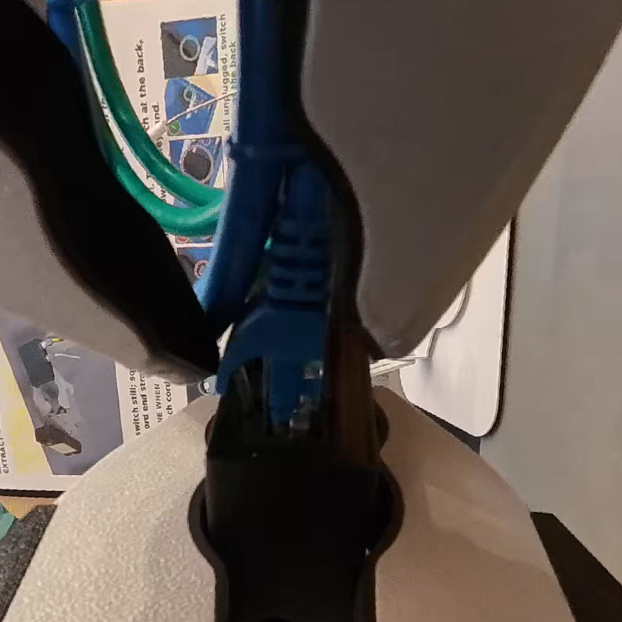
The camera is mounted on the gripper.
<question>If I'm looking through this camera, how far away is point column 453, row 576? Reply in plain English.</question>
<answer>Point column 453, row 576 has a depth from the camera of 7.7cm.</answer>
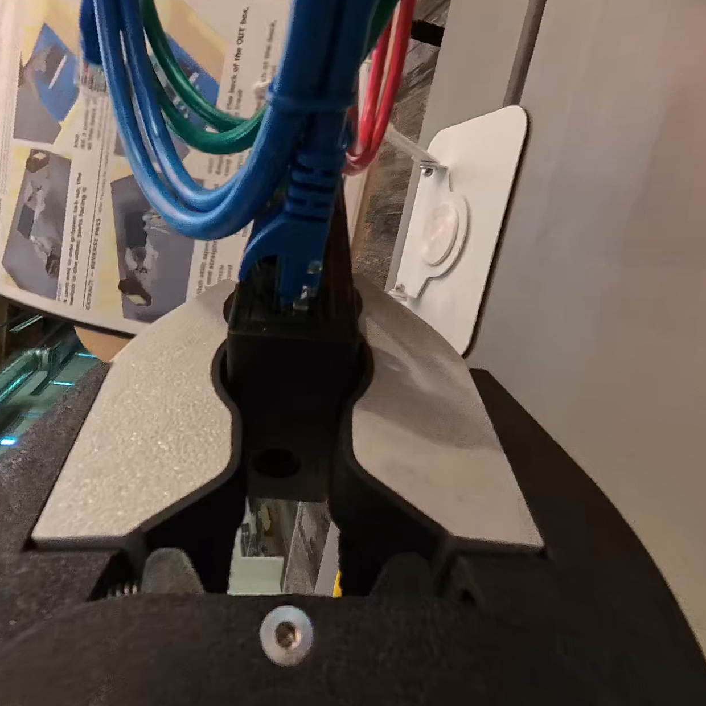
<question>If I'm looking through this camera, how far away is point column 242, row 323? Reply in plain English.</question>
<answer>Point column 242, row 323 has a depth from the camera of 8.3cm.</answer>
